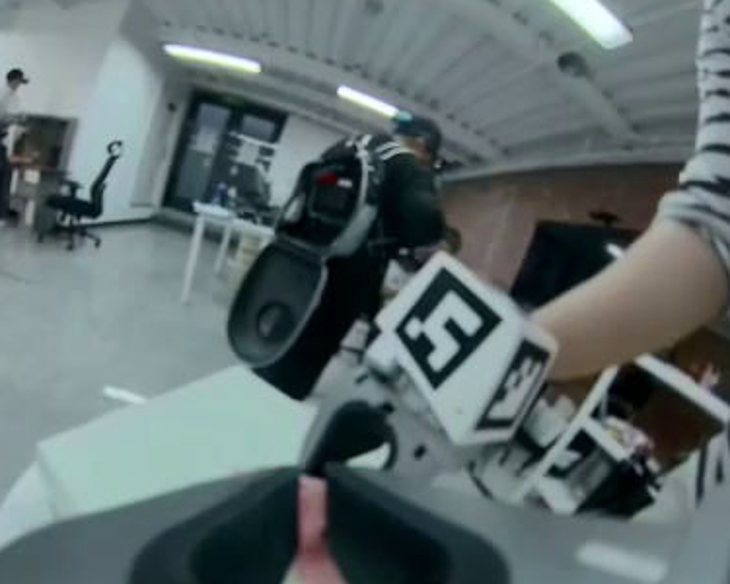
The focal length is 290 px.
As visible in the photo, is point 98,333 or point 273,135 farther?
point 273,135

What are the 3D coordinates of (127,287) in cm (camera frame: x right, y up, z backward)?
(-181.3, 7.9, -183.2)

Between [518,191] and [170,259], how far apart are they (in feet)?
13.21

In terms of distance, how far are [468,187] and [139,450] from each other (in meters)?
4.71

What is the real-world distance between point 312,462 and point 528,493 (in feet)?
6.53

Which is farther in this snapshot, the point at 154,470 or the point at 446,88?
the point at 446,88

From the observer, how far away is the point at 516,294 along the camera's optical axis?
94.90 inches

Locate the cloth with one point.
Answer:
[312,518]

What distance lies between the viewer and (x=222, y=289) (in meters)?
2.61

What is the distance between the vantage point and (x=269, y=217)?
1991 millimetres

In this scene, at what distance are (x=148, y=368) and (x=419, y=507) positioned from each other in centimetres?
159.3

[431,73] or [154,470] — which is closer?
[154,470]

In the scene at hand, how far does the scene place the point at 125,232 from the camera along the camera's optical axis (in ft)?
9.96

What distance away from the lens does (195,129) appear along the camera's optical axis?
3.87 meters

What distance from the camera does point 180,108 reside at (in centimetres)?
371.8

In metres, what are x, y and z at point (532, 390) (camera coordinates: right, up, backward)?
(0.097, -0.054, -0.157)

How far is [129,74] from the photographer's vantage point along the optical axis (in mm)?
2452

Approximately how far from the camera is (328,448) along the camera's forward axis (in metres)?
0.20
